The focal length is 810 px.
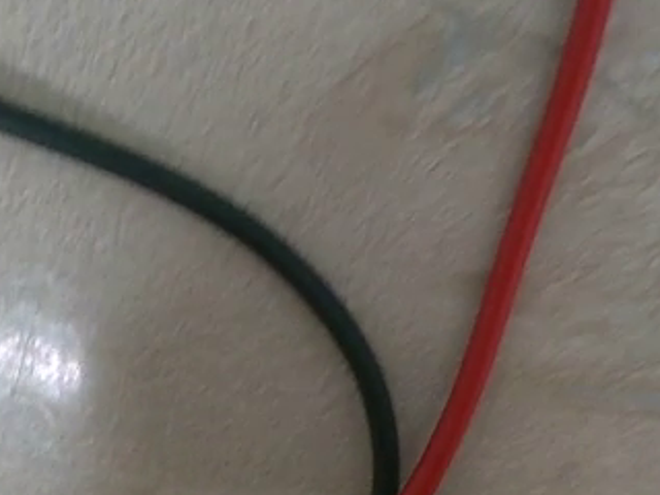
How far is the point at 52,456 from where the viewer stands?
0.311 feet

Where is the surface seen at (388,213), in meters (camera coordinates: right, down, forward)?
(0.006, -0.003, 0.084)

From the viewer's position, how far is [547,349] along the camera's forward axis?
0.288 feet

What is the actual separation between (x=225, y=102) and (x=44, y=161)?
2.0 centimetres

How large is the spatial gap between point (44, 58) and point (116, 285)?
0.079 feet

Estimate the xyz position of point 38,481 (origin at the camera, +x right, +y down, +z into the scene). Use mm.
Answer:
(-35, 28, 96)

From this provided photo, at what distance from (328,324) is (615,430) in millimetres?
35

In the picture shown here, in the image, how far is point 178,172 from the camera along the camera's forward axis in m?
0.084

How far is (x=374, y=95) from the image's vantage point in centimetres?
8.1

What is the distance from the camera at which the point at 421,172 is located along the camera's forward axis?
83 millimetres

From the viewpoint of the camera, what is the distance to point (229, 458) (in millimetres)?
94

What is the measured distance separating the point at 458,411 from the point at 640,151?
0.108 ft

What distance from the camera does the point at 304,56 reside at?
3.17 inches

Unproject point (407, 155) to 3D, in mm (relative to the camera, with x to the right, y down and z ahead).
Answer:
(8, -9, 83)

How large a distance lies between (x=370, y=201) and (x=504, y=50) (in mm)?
19

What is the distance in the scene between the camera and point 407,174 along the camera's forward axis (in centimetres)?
8.3

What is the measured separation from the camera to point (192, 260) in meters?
0.087

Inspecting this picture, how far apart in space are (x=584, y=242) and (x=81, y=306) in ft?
0.178
